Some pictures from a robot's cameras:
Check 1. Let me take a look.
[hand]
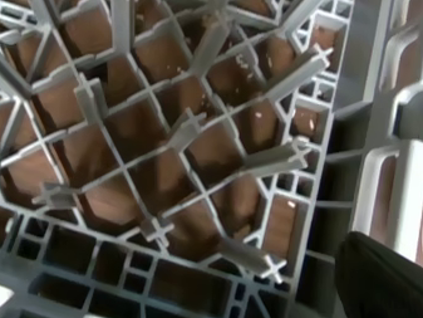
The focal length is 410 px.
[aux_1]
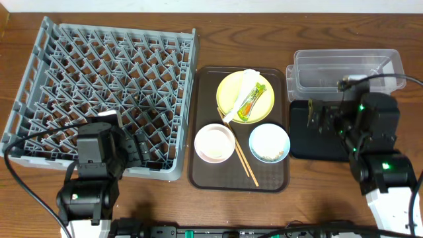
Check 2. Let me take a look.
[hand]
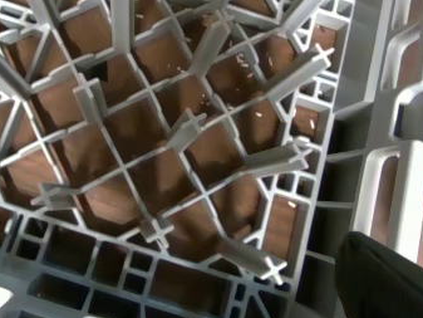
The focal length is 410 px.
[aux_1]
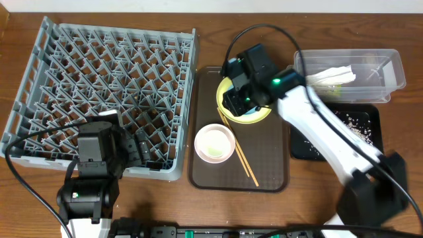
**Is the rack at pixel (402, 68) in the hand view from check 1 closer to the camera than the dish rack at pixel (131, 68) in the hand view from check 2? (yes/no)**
yes

